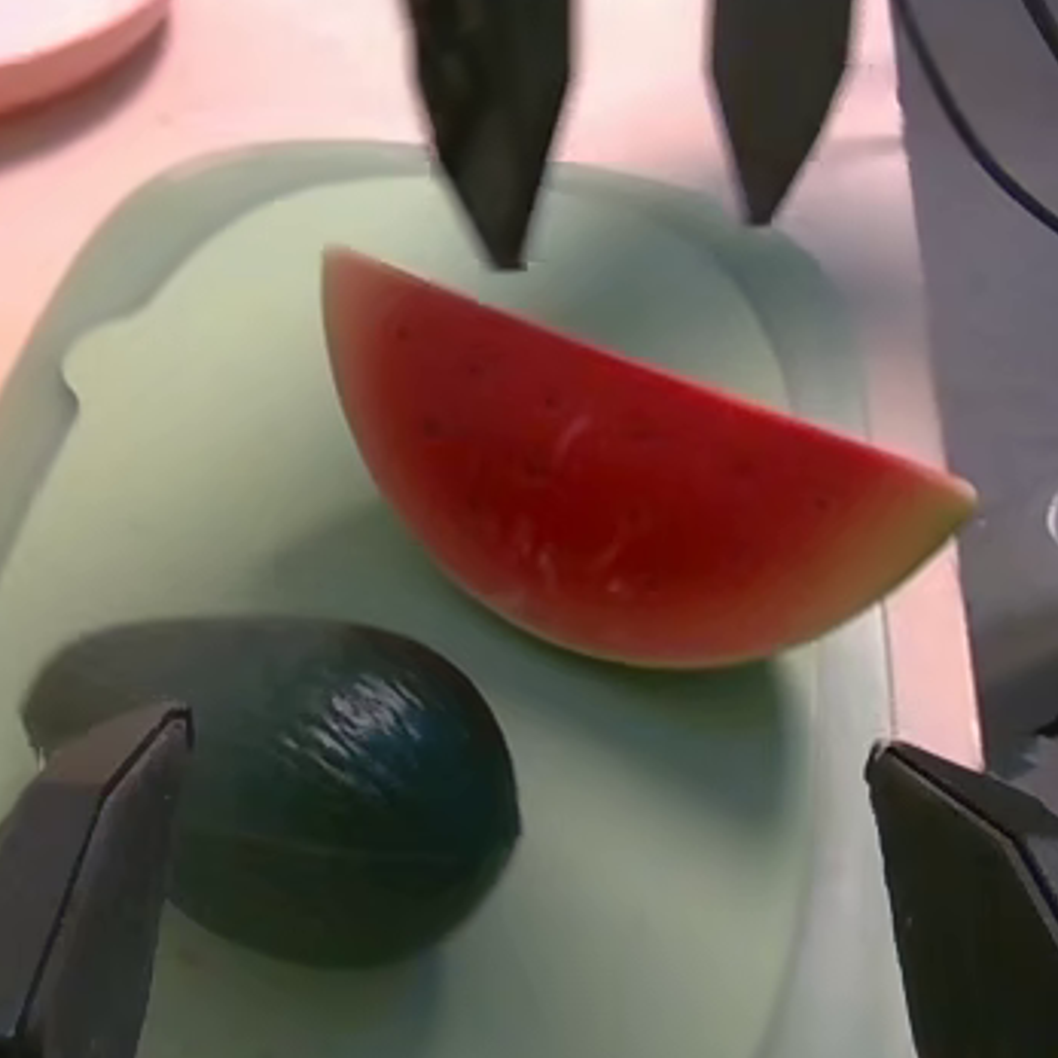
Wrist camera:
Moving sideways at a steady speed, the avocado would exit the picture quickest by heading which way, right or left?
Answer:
left
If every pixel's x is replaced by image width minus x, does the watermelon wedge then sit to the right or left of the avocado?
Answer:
left
